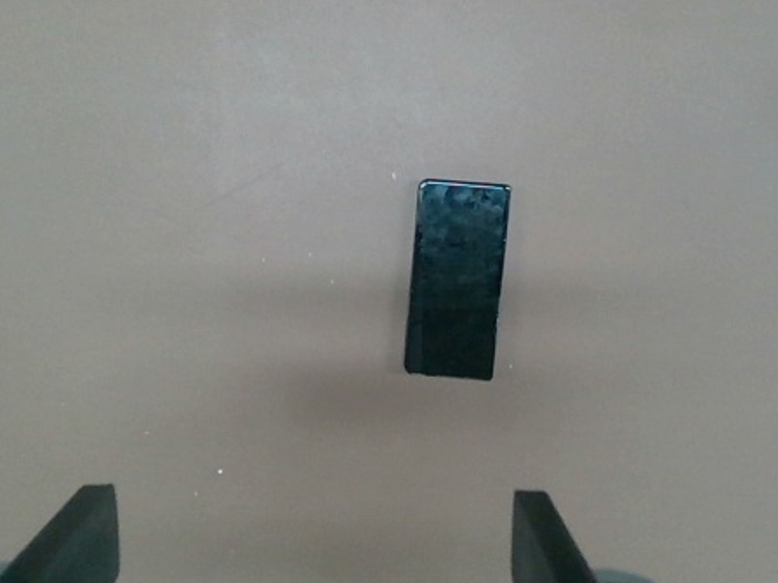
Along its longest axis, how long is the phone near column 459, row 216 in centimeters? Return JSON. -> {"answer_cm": 15.6}
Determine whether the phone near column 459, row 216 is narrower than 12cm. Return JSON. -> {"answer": true}
